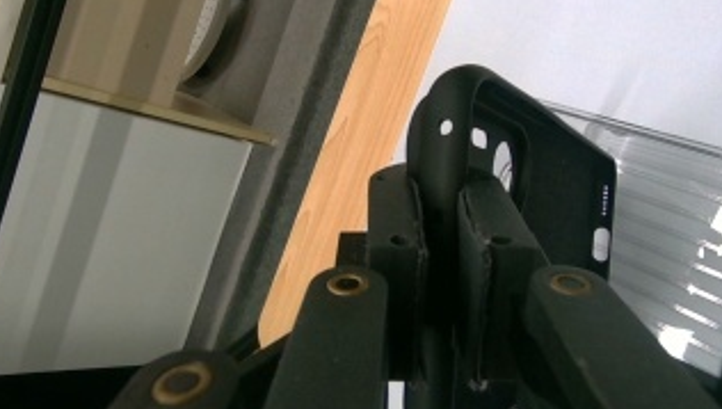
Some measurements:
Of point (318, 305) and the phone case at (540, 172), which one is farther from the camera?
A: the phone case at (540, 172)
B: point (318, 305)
A
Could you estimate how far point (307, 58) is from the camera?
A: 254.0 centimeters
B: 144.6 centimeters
B
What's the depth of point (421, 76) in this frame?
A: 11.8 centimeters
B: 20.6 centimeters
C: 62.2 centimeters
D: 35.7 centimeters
D
